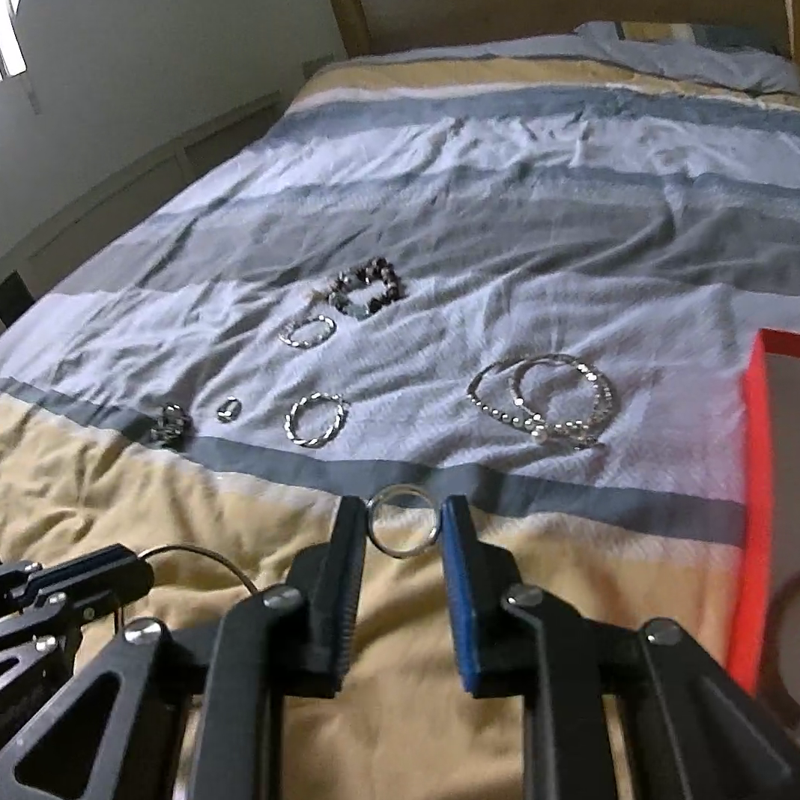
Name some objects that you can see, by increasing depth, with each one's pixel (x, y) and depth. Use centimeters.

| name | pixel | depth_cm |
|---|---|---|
| silver twisted bracelet | [524, 419] | 23.6 |
| dark beaded bracelet | [378, 268] | 38.8 |

